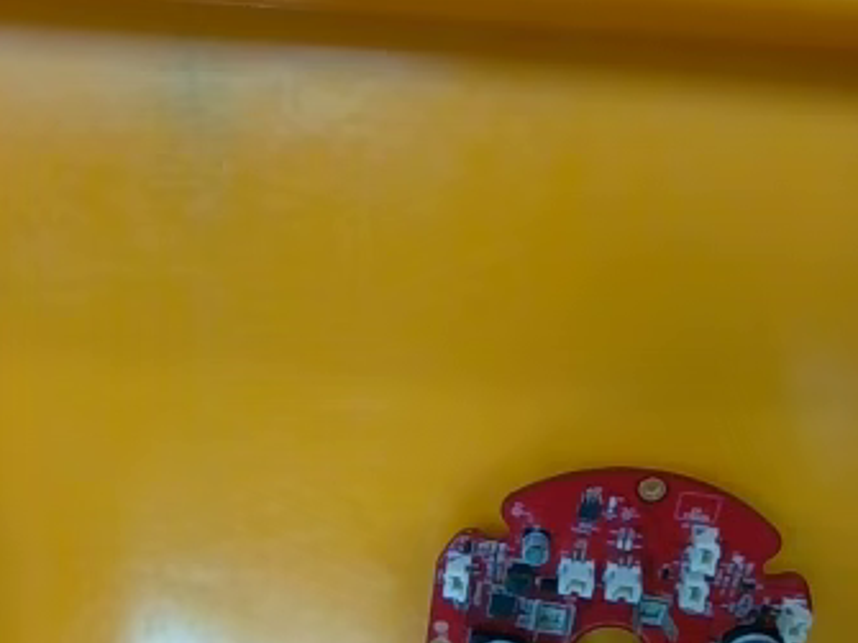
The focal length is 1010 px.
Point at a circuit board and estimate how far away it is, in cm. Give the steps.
Pixel: (687, 569)
Opposite edges: (431, 612), (810, 612)
Apparent size = 810 − 431 = 379 px
Physical size ≈ 9.1 cm
Distance = focal length × physical size ÷ apparent size = 1010 × 9.1 ÷ 379 = 24.3 cm
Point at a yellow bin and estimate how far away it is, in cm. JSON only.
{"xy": [254, 160], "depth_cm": 21.6}
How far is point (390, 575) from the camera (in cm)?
25.2
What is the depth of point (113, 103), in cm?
21.2
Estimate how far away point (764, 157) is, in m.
0.214
